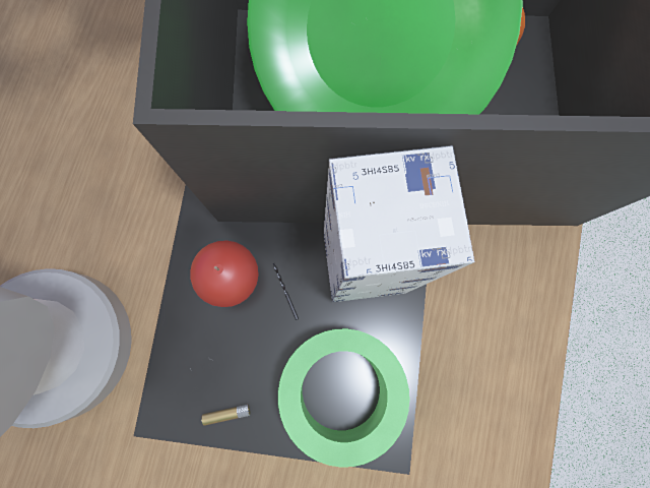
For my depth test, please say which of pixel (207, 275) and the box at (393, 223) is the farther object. Between pixel (207, 275) and the box at (393, 223), the one lying at greater depth is pixel (207, 275).
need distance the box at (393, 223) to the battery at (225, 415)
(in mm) distance from the box at (393, 223) to the battery at (225, 415) is roughly 269 millimeters
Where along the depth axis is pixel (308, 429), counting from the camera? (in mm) The camera sees pixel (308, 429) at a depth of 379 millimeters.
